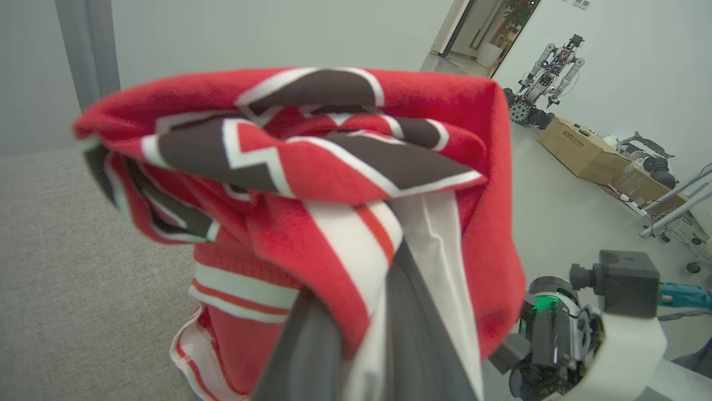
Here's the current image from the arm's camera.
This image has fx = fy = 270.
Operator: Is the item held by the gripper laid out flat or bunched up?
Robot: Bunched up
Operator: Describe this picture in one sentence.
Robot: A gripper holds up a bunched red, white and dark grey cloth beside a grey surface, with robotic equipment and cardboard boxes in the room behind.
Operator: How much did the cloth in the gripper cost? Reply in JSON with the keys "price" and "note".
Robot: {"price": null, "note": "The photo doesn't show what the cloth cost."}
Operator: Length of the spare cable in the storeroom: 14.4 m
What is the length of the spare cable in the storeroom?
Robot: 14.4 m
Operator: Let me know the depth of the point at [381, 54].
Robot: 83 cm.
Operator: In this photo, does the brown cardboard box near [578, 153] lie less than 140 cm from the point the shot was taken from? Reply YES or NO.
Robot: NO.
